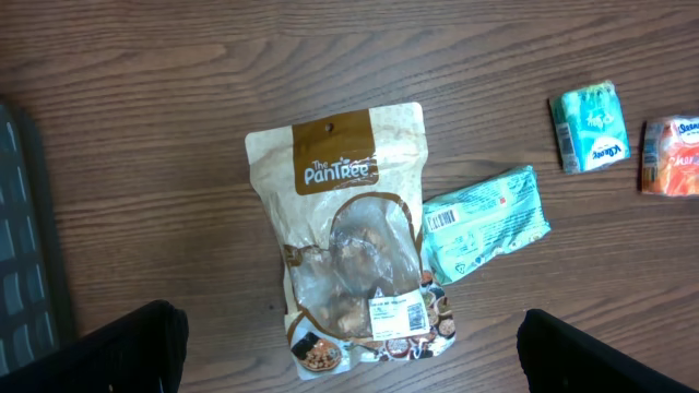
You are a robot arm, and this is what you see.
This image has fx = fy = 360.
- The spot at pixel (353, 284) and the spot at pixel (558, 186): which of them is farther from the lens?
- The spot at pixel (558, 186).
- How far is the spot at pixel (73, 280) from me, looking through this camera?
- 30.7 centimetres.
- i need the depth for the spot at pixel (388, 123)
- 29.8 centimetres.
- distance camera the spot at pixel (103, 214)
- 30.6 centimetres.
